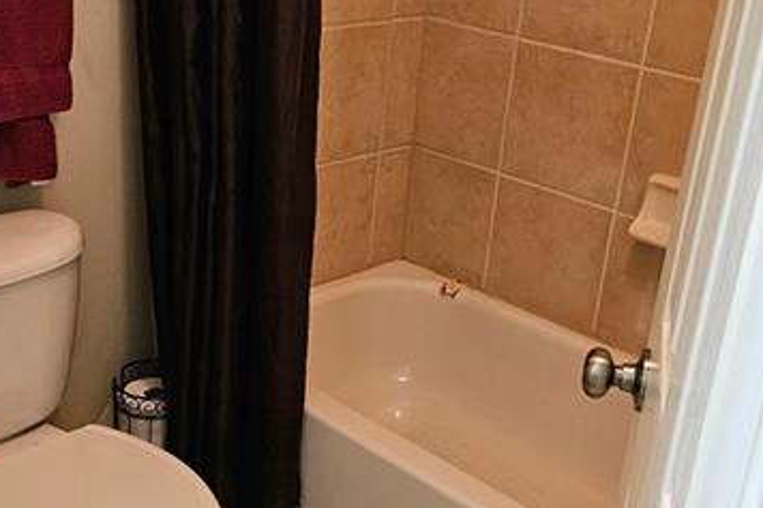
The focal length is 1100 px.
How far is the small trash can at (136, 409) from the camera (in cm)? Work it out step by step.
Edge pixels: (145, 359), (145, 441)
True size ≈ 16.1 cm
Size in the image = 441 - 359 = 82 px
Depth = focal length * true size / size in the image = 1100 * 16.1 / 82 = 216.0 cm
